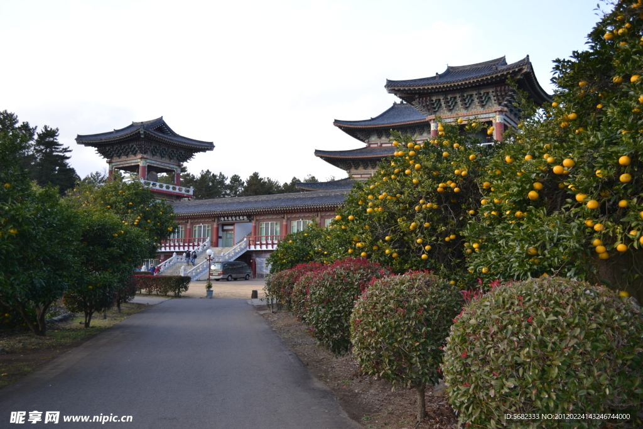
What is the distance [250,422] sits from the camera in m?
5.22

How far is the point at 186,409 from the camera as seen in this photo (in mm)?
5680

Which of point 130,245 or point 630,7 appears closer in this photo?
point 630,7

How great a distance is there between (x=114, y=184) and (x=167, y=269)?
60.5ft

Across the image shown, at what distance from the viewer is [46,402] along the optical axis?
5.82 meters

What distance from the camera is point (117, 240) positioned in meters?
12.0

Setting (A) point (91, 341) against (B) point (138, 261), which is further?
(B) point (138, 261)

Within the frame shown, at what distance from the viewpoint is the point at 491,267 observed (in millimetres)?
5254

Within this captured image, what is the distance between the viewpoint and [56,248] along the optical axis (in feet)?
26.5

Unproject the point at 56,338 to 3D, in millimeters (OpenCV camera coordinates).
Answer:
(-5738, 2682, 10664)

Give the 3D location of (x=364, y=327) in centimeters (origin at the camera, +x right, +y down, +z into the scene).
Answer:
(45, 117, 511)

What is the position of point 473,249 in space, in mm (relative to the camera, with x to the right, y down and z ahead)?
(1979, 459, 6418)

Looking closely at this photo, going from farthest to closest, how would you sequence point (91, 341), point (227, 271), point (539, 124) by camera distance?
1. point (227, 271)
2. point (91, 341)
3. point (539, 124)

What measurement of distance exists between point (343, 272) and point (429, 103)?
1960 centimetres

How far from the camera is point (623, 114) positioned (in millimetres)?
4371

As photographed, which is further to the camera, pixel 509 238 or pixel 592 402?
pixel 509 238

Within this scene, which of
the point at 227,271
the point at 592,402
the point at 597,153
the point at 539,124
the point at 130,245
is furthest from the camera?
the point at 227,271

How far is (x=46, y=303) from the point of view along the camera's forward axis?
10469 mm

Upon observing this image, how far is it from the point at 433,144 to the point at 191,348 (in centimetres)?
603

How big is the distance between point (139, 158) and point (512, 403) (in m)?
45.1

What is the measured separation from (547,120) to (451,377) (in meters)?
3.38

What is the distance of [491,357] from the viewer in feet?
11.3

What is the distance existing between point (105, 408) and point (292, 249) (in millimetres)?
11167
